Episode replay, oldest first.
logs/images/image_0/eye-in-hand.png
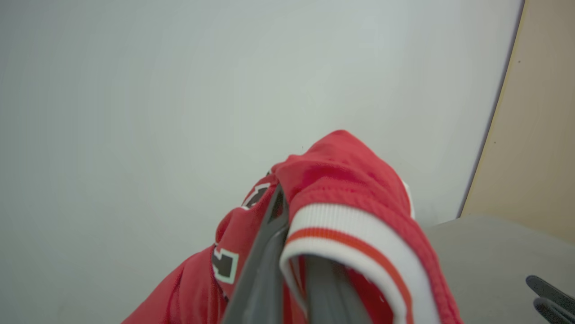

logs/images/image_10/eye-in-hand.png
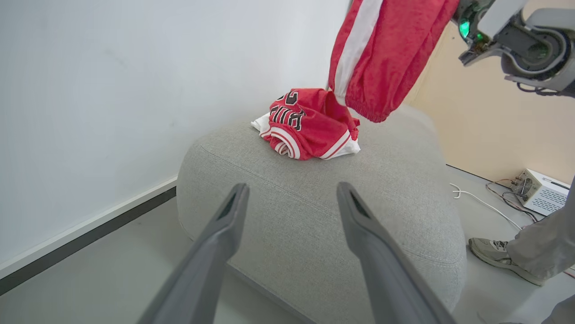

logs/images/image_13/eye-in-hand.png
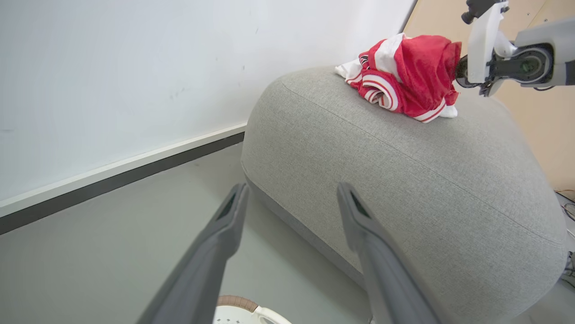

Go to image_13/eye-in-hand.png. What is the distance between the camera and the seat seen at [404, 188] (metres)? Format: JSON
{"answer_m": 0.305}
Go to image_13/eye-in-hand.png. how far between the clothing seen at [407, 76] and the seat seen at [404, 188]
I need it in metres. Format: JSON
{"answer_m": 0.163}
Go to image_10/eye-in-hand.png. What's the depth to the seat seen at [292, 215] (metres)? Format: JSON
{"answer_m": 0.350}
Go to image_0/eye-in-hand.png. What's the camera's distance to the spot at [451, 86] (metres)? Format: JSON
{"answer_m": 0.978}
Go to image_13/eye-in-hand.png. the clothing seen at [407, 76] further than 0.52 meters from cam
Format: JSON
{"answer": false}
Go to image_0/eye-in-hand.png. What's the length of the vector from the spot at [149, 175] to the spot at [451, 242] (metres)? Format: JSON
{"answer_m": 0.866}
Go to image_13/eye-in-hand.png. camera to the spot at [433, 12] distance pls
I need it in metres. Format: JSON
{"answer_m": 1.102}
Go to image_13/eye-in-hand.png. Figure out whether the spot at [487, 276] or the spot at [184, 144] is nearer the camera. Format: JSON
{"answer": "spot at [487, 276]"}
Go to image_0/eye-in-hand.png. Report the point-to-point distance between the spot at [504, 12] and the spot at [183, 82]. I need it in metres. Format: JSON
{"answer_m": 1.562}
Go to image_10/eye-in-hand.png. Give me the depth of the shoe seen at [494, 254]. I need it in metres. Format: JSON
{"answer_m": 0.742}
